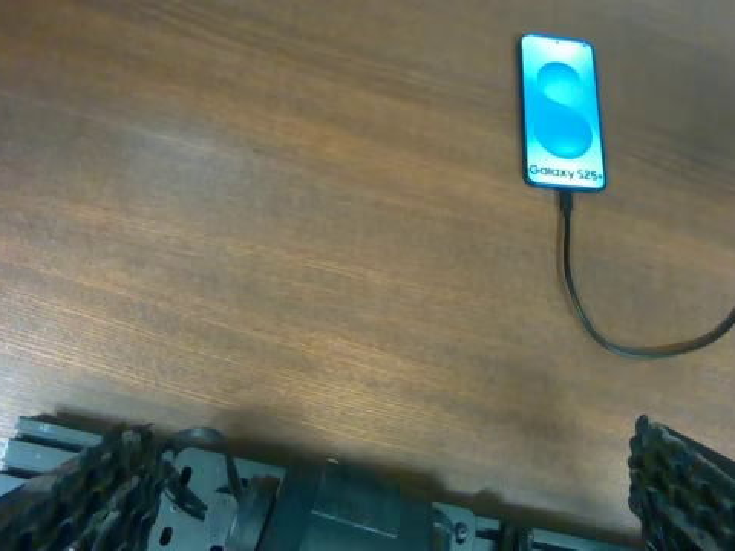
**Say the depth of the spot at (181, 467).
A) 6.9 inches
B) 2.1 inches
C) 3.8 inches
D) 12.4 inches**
D)

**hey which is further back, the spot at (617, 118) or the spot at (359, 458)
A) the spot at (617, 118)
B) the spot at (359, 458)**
A)

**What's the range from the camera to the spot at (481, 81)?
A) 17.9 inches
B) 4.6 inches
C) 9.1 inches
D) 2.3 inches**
A)

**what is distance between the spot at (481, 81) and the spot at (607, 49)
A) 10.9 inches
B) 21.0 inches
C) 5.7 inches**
C)

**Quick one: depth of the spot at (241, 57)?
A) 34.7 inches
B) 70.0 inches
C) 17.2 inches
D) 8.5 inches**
C)

